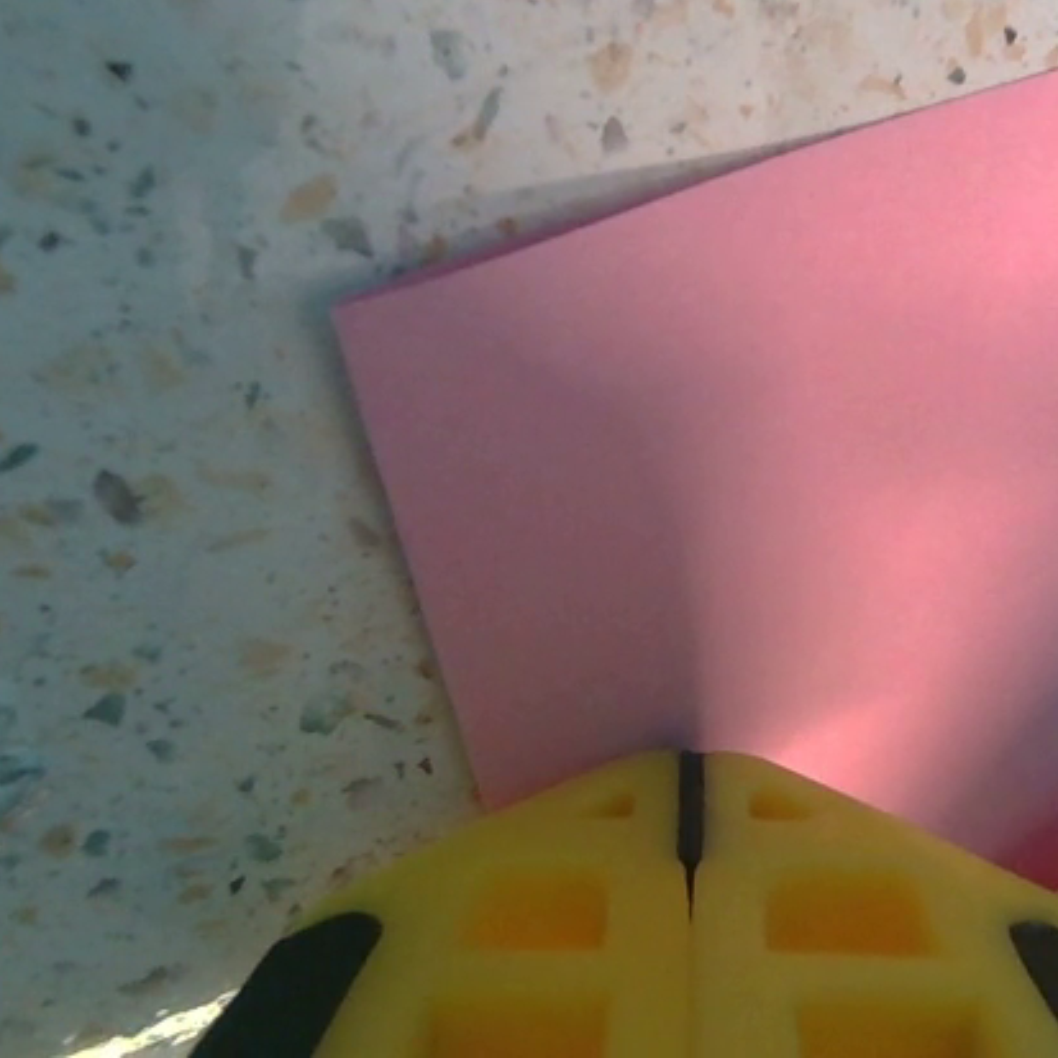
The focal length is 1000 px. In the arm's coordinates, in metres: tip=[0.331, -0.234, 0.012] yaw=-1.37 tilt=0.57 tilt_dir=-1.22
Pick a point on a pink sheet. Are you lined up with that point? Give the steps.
Pink sheet: pixel (800, 462)
Going straight down, the gripper lands at: (681, 795)
Error right in the image: about 0.011 m
Error up in the image: about 0.033 m
Image right, in the arm's axes = (cos(yaw), sin(yaw)) = (cos(-1.37), sin(-1.37)) = (0.199, -0.980)
Image up, in the arm's axes = (-sin(yaw), cos(yaw)) = (0.980, 0.199)
Move = error right * image right + error up * image up = 0.011 * (0.199, -0.980) + 0.033 * (0.980, 0.199) = (0.035, -0.004) m
Target = tip + move = (0.331, -0.234) + (0.035, -0.004) = (0.366, -0.238) m
Distance to move = sqrt(0.035^2 + (-0.004)^2) = 0.035 m
Lined up (within 0.02 m)? 0.035 >= 0.02, so no
